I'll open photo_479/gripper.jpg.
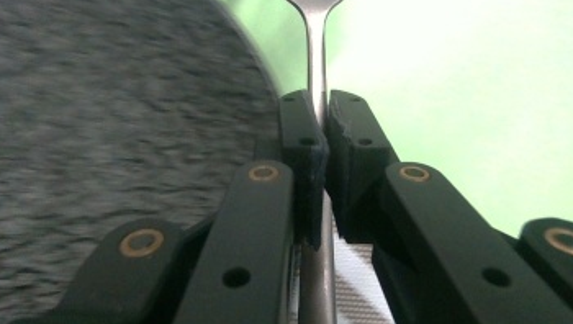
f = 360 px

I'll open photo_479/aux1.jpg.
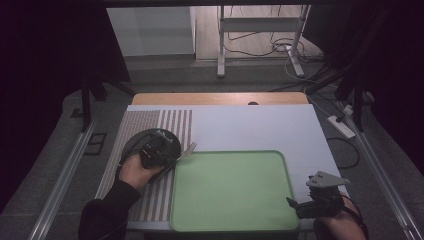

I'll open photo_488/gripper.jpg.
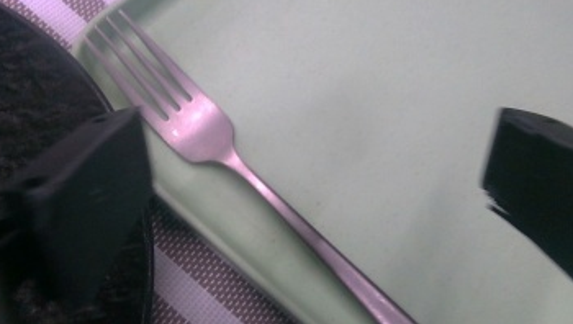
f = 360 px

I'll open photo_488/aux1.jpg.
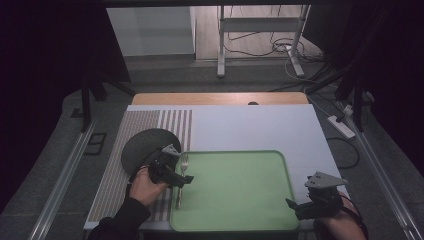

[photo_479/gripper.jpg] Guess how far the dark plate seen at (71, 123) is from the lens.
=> roughly 128 mm
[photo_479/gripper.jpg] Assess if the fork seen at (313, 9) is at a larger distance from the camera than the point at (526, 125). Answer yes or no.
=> no
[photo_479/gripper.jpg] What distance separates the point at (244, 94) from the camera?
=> roughly 129 mm
